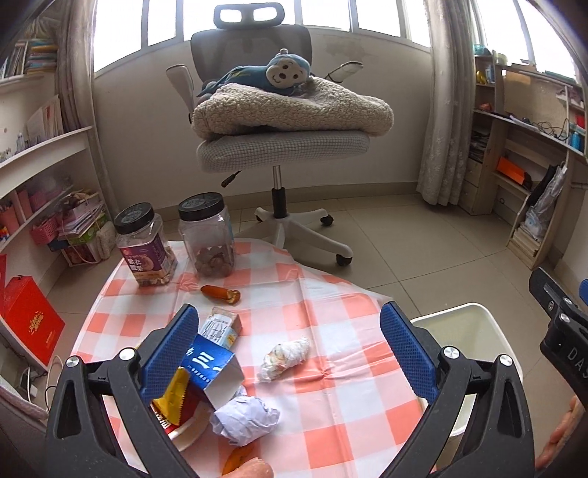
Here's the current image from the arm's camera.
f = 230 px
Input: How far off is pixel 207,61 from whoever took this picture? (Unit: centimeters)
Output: Approximately 63.6 cm
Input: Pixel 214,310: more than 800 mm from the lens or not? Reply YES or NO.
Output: NO
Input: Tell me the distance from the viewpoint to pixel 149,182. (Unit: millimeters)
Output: Approximately 1139 mm
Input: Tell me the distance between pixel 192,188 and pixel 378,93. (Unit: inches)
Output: Approximately 49.4 in
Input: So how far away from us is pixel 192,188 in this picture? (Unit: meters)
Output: Approximately 1.227 m
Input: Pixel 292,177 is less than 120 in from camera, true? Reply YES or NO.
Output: YES
